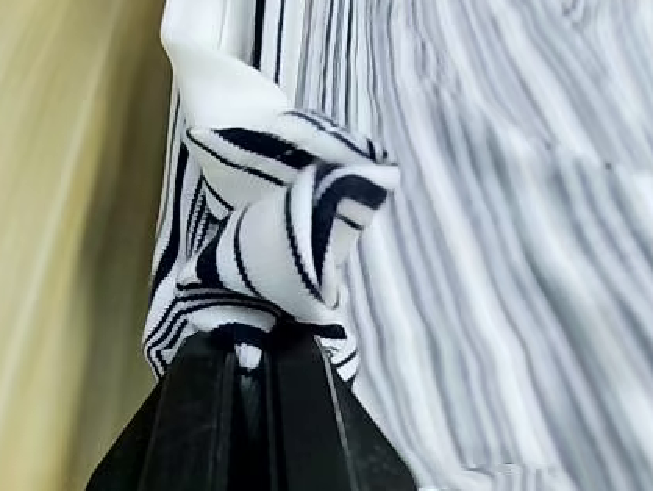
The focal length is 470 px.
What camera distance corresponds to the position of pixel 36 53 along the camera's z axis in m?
0.213

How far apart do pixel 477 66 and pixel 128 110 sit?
184mm

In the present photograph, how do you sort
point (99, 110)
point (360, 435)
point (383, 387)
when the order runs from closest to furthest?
point (360, 435), point (383, 387), point (99, 110)

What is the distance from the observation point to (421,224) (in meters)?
0.211

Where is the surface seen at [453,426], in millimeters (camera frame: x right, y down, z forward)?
(44, 63, 166)

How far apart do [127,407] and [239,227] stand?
10.0 cm

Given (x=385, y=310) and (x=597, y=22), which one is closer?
(x=385, y=310)

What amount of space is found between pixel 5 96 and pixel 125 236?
0.287 feet

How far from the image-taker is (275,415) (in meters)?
0.062

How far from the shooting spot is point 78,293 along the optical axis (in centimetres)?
15.9

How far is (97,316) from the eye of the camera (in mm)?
157

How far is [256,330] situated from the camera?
7.6cm

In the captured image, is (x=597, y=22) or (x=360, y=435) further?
(x=597, y=22)

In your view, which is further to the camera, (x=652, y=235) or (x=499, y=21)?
(x=499, y=21)

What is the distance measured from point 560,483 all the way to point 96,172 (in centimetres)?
20.6

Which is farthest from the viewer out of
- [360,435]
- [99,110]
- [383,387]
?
[99,110]

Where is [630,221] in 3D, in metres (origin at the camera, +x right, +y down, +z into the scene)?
(0.136, -0.009, 0.240)

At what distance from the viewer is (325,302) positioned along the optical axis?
0.075 metres

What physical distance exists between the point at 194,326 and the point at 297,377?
2.2 cm

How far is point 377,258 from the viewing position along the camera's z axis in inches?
7.67

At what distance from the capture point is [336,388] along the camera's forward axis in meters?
0.067

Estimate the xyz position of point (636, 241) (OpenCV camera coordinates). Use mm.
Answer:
(135, 0, 234)

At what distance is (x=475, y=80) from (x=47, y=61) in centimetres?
21.2
